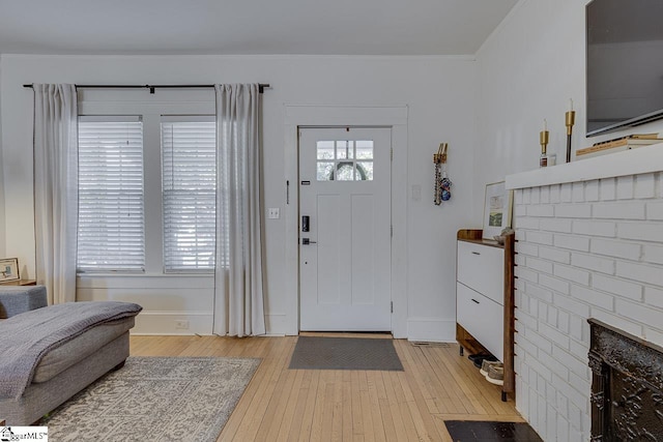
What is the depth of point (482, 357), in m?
2.557
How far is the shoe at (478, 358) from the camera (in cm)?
263.7
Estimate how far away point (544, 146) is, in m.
2.008
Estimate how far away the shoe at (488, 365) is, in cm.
237.7
